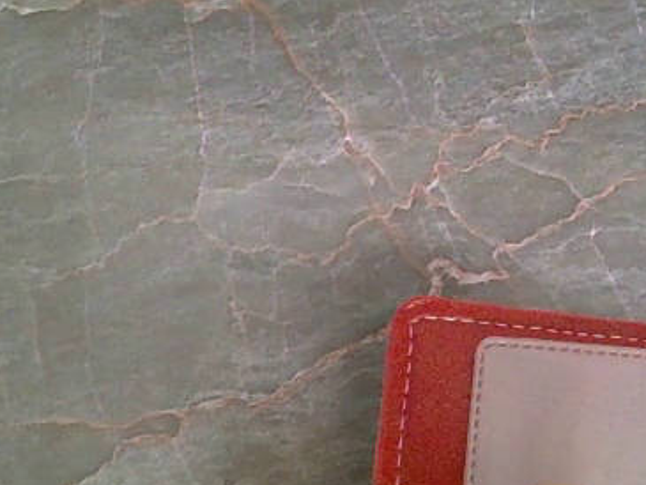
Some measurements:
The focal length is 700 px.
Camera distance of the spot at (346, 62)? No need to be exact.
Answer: 13 centimetres
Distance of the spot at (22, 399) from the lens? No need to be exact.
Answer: 13 centimetres
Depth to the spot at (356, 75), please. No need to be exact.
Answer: 13 centimetres
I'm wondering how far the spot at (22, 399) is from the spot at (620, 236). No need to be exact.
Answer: 11 centimetres
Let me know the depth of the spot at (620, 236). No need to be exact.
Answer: 12 centimetres
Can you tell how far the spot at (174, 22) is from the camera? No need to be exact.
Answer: 13 centimetres
